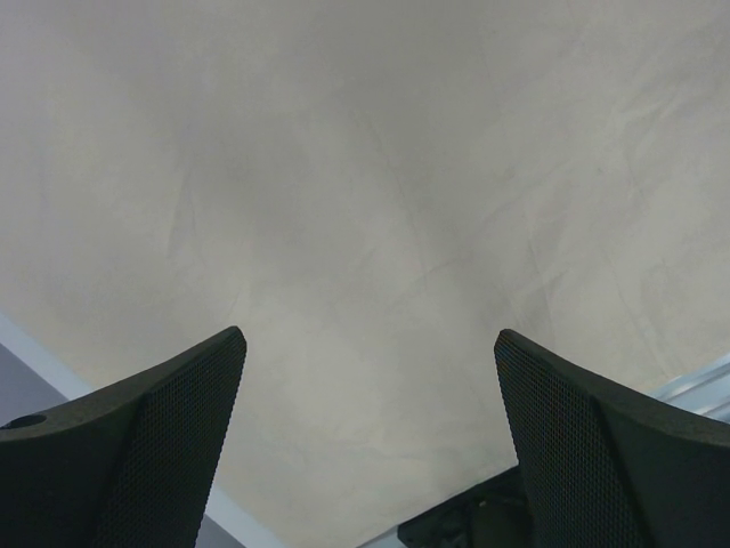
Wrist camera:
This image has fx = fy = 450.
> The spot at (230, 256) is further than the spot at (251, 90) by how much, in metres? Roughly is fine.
0.05 m
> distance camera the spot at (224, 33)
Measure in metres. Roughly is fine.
0.28 m
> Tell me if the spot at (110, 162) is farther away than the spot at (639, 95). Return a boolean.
true
